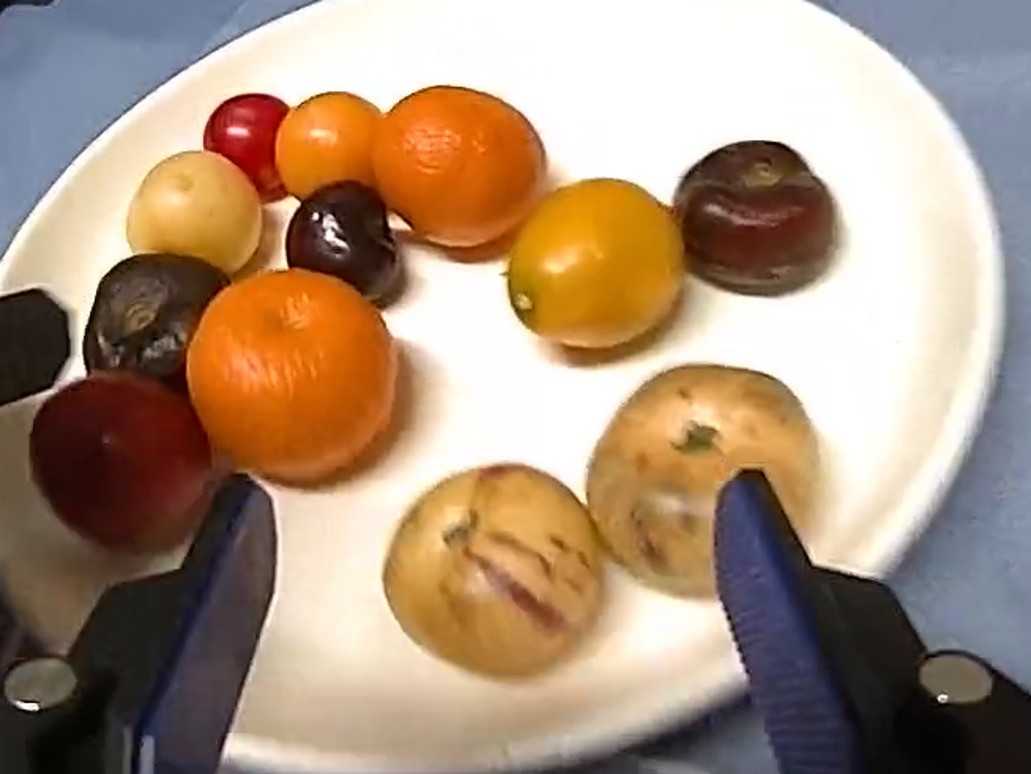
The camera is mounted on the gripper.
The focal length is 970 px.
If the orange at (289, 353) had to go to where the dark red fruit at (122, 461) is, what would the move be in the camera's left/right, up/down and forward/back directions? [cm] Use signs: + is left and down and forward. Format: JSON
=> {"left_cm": 3.5, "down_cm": 2.3, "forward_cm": -0.8}
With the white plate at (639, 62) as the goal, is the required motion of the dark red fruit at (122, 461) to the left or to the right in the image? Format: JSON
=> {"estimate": "right"}
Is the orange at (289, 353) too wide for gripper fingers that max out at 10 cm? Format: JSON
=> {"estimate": false}
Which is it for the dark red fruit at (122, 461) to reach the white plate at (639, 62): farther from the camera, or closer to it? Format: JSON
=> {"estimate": "farther"}
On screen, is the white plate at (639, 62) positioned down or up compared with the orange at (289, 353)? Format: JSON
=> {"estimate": "up"}
